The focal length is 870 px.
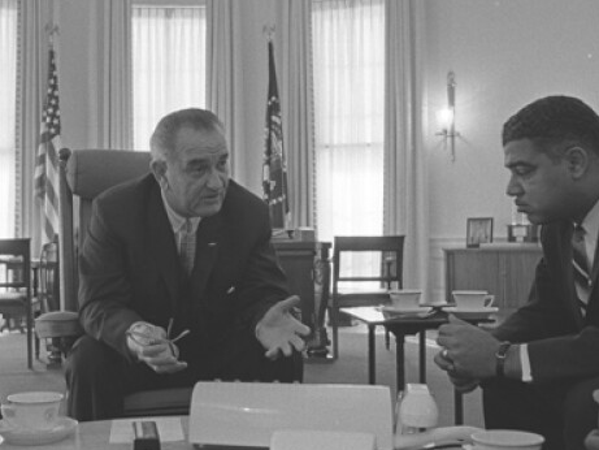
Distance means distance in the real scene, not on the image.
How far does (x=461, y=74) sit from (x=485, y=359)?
5.98 metres

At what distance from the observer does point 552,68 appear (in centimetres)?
717

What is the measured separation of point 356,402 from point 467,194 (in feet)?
20.5

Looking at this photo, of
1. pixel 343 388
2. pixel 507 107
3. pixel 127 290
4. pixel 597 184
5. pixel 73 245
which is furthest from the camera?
pixel 507 107

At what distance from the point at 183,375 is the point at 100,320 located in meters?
0.29

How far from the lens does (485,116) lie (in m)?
7.57

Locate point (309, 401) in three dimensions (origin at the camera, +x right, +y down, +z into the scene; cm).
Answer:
(2, 32, 159)

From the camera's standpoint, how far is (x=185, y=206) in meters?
2.61

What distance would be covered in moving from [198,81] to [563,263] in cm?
638

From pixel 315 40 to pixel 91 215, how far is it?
542 cm

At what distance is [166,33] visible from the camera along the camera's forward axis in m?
8.20

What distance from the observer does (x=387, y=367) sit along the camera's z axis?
18.0ft

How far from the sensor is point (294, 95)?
8.09 m

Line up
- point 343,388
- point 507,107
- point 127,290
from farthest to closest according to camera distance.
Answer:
point 507,107 > point 127,290 > point 343,388

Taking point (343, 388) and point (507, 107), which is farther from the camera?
point (507, 107)

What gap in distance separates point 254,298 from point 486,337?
827 millimetres

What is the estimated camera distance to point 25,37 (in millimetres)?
7624

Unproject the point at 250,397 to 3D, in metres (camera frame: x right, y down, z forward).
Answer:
(-0.09, 0.32, 1.64)

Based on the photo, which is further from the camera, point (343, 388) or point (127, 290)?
point (127, 290)

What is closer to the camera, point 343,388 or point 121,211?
point 343,388

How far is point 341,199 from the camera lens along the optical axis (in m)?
8.14

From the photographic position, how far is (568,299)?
2.24 metres

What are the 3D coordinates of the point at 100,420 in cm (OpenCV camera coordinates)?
(-51, 50, 220)
